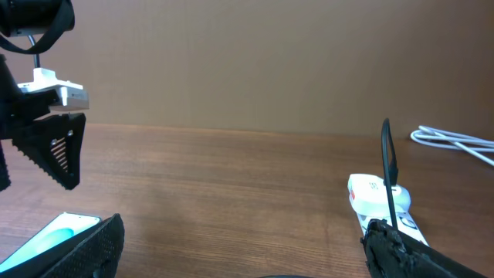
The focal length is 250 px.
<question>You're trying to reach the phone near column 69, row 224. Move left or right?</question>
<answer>Left</answer>
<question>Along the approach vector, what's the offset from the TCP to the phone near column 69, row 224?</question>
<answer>~18.7 centimeters</answer>
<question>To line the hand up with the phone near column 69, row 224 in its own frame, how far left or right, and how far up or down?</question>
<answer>Left by 24.1 centimeters / down by 17.8 centimeters</answer>
